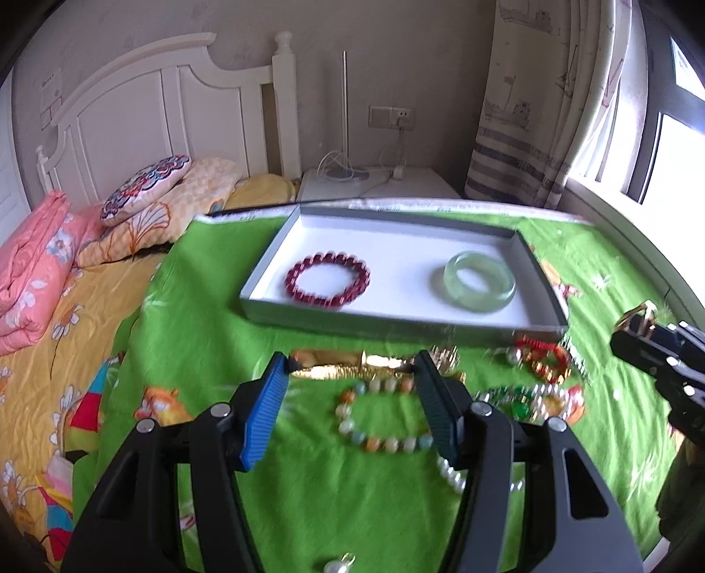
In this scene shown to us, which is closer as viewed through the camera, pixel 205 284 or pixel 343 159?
pixel 205 284

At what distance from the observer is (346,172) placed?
35.29 inches

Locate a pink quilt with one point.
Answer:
(27,273)

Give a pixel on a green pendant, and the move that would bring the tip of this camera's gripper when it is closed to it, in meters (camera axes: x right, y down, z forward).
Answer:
(520, 403), offset (0.127, 0.050, 0.031)

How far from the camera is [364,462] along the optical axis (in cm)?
14.7

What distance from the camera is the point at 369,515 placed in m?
0.121

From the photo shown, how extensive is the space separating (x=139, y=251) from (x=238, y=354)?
2.269 feet

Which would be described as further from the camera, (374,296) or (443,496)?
(374,296)

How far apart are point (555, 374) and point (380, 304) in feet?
0.581

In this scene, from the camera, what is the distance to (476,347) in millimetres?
210

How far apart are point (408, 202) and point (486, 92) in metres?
0.648

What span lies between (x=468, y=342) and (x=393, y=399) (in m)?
0.081

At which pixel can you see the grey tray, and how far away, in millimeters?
(265, 311), 215 millimeters

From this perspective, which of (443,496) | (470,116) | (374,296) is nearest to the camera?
(443,496)

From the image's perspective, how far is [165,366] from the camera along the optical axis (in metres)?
0.188

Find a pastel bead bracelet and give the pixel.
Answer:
(379, 419)

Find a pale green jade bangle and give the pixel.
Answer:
[479, 282]

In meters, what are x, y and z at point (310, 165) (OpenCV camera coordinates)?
(-0.157, -0.484, 0.968)

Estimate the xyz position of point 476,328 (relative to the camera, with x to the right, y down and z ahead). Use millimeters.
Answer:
(98, 30, 195)

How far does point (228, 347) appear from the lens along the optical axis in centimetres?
20.5

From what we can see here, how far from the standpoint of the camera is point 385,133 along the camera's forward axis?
0.913 meters

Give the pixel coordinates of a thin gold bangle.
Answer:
(348, 369)

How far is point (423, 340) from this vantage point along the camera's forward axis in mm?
212
